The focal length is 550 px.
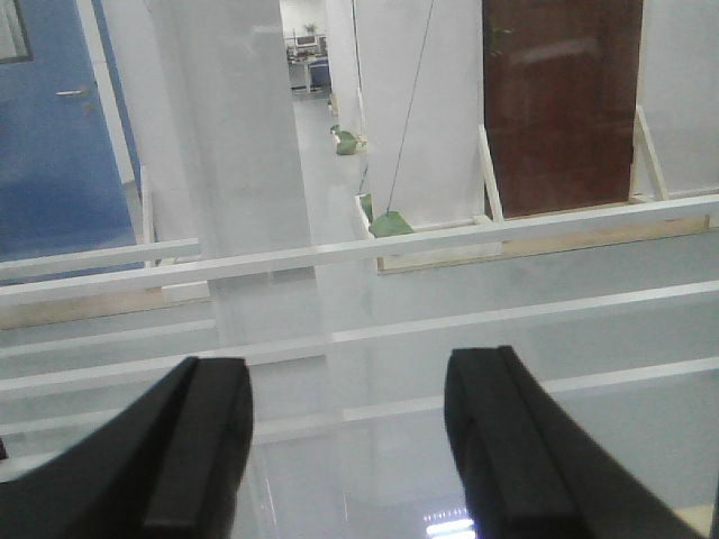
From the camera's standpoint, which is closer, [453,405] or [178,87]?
[453,405]

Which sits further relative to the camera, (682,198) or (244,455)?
(682,198)

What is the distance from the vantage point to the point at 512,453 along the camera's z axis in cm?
8.0

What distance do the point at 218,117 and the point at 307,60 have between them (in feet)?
0.212

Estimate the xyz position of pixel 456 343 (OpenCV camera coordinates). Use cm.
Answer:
(8.0, 7.1, 40.5)

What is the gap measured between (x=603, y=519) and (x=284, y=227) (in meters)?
0.304

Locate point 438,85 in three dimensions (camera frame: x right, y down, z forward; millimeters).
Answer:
(57, -99, 344)

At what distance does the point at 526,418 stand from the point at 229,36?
34.3cm

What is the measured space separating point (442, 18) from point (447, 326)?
20.4 cm

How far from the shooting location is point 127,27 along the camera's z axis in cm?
37.0

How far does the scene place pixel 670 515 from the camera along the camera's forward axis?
7.0 cm

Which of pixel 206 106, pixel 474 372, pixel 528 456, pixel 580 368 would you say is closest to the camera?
pixel 528 456

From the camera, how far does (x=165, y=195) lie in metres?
0.365

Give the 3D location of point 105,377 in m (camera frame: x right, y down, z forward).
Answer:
(-0.165, 0.090, 0.382)

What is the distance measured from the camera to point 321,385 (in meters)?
0.399

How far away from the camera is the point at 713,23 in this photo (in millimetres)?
351

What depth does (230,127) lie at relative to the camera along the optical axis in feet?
1.114

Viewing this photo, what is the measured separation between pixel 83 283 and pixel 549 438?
0.399 metres

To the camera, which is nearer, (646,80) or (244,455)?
(244,455)

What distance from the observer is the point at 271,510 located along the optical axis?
1.402 ft

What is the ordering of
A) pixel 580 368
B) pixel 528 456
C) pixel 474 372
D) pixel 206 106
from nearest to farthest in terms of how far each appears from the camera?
pixel 528 456 < pixel 474 372 < pixel 206 106 < pixel 580 368

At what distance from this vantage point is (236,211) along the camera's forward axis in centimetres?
35.0

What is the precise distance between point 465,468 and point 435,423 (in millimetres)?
335
